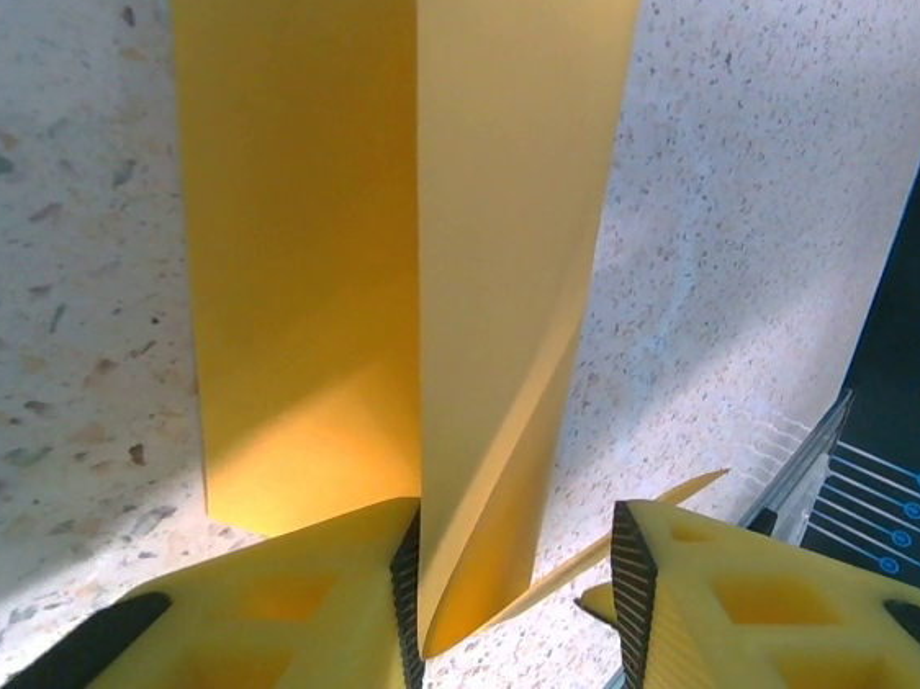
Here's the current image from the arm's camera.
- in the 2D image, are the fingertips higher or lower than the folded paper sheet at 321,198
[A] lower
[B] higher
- A
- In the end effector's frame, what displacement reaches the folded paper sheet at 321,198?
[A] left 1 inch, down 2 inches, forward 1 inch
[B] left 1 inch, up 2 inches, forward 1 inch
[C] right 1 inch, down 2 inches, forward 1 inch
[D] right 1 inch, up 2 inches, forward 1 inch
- B
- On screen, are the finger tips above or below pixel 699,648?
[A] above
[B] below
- A
